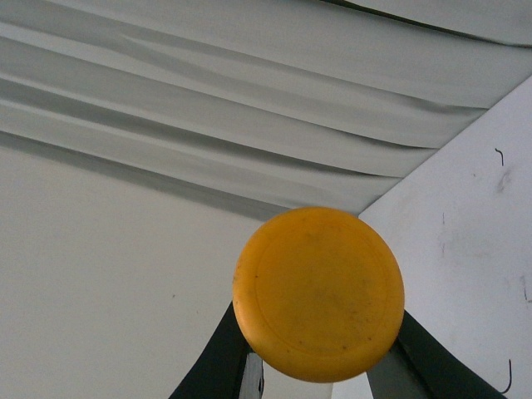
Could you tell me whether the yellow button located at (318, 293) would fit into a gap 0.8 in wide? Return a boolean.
False
